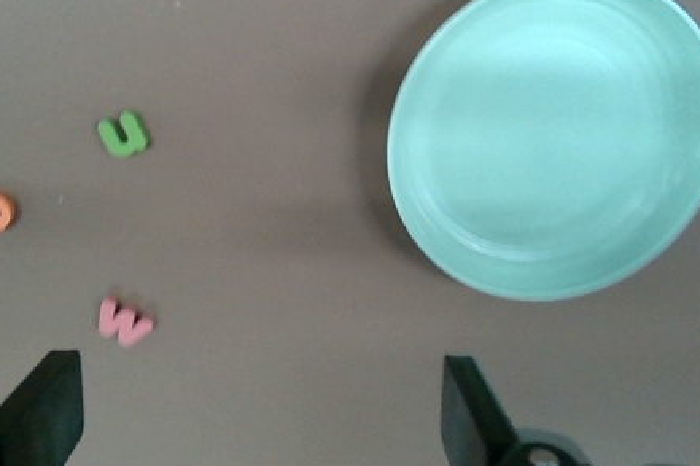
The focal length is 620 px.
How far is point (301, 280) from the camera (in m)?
0.401
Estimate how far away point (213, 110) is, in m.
0.367
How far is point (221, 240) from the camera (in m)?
0.391
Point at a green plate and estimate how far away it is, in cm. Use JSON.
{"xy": [560, 120], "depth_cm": 37.4}
